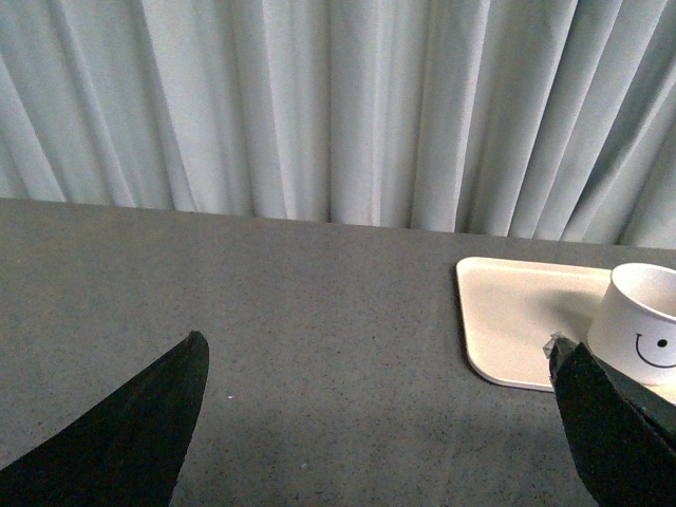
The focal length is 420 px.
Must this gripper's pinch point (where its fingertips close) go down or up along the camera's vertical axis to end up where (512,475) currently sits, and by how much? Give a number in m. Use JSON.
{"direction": "down", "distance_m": 0.147}

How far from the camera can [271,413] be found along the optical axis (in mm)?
372

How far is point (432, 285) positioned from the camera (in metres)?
0.551

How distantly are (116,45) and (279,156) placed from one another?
27.2cm

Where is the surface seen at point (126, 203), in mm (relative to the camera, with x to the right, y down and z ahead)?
(-373, -100, 741)

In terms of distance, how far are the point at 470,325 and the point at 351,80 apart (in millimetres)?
350

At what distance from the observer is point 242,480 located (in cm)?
31.9

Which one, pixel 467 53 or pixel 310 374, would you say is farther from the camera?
pixel 467 53

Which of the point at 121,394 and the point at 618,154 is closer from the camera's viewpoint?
the point at 121,394

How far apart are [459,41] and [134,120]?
0.492m

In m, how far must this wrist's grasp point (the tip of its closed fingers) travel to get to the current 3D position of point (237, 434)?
0.296

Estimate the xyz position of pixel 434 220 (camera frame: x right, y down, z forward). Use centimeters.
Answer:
(15.2, -6.2, 65.9)

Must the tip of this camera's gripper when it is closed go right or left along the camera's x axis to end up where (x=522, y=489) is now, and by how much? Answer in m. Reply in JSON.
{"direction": "right", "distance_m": 0.130}

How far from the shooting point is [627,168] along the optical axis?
60.2cm

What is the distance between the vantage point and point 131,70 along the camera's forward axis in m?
0.609

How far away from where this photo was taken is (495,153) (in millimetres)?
607

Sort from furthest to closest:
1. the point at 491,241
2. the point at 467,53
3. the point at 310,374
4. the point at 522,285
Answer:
1. the point at 491,241
2. the point at 522,285
3. the point at 467,53
4. the point at 310,374

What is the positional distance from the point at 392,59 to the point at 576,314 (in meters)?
0.401

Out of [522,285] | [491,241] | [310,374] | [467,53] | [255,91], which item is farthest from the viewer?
[491,241]

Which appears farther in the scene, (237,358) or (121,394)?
(237,358)

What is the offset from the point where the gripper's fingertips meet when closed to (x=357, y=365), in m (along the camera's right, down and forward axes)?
(0.011, 0.085, 0.322)

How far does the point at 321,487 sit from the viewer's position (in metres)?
0.315

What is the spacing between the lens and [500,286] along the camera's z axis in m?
0.549

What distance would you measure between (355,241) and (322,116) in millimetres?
193

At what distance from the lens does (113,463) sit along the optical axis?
0.216 feet

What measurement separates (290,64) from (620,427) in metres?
0.602

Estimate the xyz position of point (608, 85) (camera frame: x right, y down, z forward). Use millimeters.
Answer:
(340, -219, 522)
